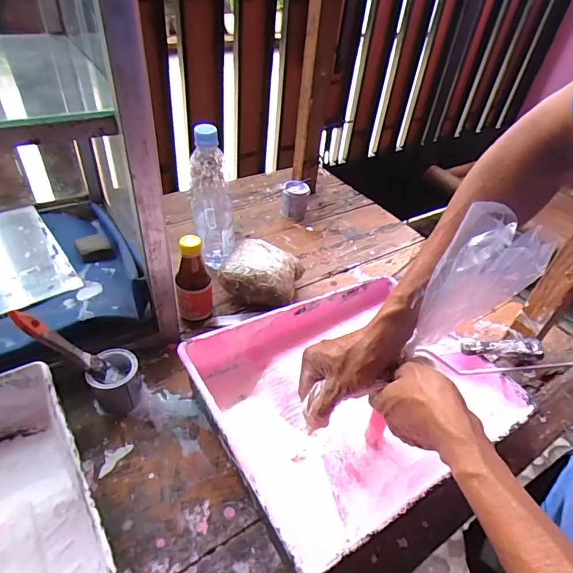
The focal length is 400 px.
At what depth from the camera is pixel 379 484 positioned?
0.428m

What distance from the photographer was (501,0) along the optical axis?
176.7 centimetres

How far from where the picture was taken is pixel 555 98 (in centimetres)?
33.0

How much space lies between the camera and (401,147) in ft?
6.226

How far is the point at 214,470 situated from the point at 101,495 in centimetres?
11.8

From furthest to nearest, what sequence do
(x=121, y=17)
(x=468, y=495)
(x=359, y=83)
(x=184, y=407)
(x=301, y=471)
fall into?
(x=359, y=83) → (x=184, y=407) → (x=301, y=471) → (x=121, y=17) → (x=468, y=495)

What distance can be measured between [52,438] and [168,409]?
12.7 centimetres

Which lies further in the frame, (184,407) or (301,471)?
(184,407)

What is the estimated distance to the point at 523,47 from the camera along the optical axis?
2.029 metres

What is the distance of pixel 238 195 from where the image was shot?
36.06 inches

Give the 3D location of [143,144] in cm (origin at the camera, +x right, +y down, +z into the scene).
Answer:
(-13.7, -13.7, 38.9)

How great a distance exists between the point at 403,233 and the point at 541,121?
1.731 ft

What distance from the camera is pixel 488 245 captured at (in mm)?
319

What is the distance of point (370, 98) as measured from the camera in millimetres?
1616

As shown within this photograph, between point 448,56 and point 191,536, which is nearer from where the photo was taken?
point 191,536

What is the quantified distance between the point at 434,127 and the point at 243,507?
198.6cm

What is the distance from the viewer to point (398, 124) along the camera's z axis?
1.786 m

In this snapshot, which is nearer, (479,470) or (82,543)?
(479,470)

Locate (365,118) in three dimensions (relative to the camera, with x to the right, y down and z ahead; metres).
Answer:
(0.328, -0.700, 1.685)

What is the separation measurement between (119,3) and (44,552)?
0.466 m

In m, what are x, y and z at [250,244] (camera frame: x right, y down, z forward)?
(-0.058, -0.067, 0.648)

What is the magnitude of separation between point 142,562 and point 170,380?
203 mm

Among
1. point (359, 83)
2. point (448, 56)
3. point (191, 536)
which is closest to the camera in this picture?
point (191, 536)
